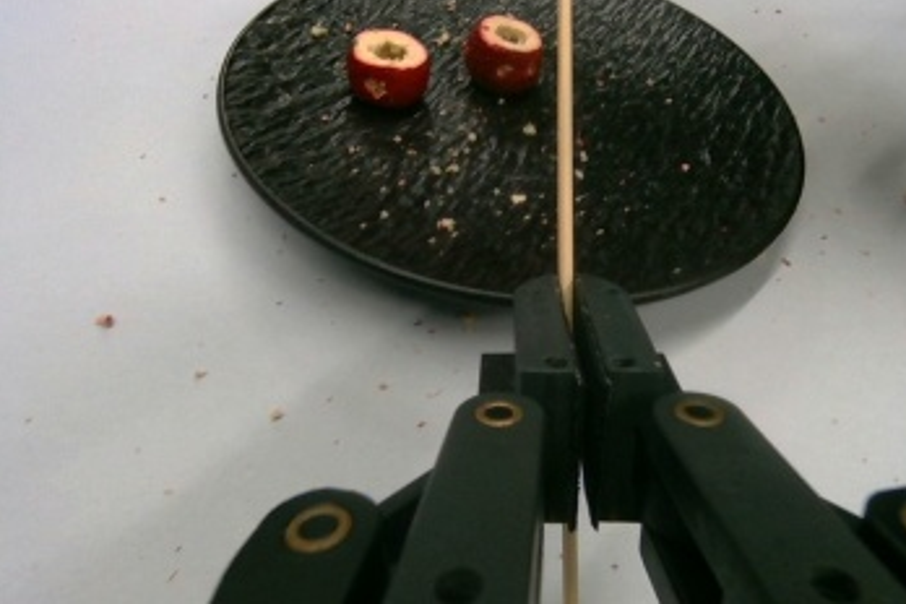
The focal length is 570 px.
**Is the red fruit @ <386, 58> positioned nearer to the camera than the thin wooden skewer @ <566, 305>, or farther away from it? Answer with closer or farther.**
Farther

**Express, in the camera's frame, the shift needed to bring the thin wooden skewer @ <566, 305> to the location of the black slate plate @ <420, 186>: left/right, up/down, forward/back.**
Left: 3.8 centimetres, up: 3.6 centimetres, forward: 8.5 centimetres

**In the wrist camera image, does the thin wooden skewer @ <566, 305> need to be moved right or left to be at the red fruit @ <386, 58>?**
Left

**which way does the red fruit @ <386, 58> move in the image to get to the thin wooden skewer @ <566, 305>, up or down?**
Down

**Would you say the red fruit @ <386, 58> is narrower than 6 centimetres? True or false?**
True

